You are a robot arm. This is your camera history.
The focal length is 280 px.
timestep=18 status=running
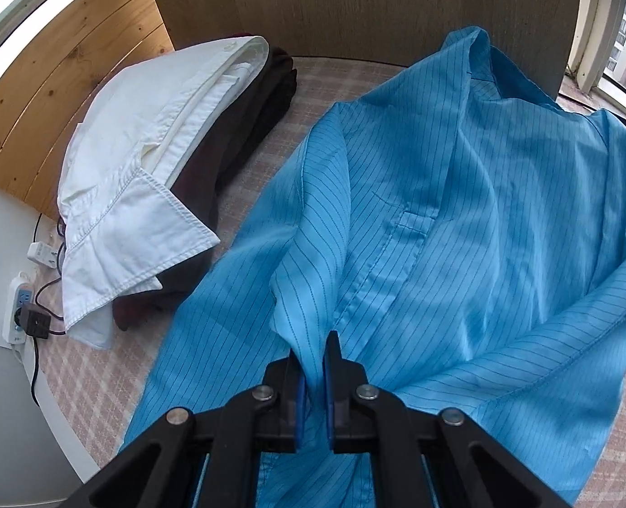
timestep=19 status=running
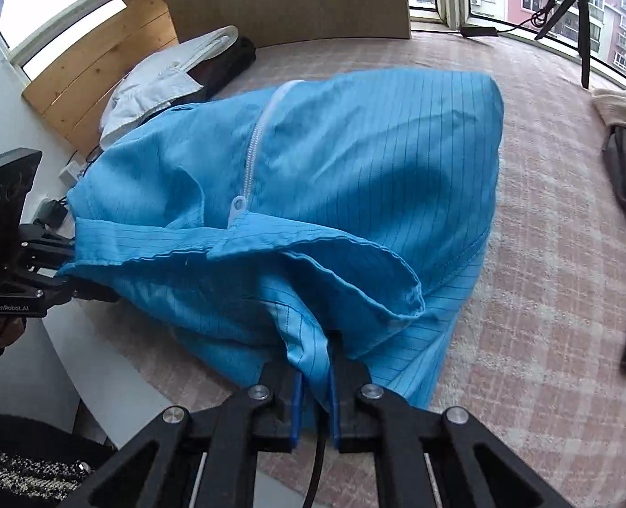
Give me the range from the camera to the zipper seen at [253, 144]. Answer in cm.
The camera is 12.7cm from the zipper seen at [253, 144].
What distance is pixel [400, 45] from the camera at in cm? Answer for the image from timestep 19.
Roughly 33.8cm.
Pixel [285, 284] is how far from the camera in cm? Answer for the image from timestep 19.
It's about 10.1cm away.
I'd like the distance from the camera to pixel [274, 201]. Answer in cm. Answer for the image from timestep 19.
Roughly 12.2cm.
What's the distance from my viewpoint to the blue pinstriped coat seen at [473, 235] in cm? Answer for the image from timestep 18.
I'd estimate 14.2cm.
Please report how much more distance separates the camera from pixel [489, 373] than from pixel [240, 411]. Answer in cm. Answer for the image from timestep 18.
by 4.4cm
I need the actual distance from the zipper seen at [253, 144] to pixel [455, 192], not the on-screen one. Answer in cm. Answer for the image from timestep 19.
Estimated: 9.6cm.
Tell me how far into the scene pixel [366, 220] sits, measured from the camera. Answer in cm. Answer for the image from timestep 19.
The depth is 11.4cm.
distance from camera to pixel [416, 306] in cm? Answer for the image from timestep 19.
10.5cm.
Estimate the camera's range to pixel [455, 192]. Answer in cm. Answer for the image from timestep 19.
Estimated at 10.6cm.
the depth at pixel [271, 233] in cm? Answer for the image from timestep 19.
Its depth is about 10.0cm.
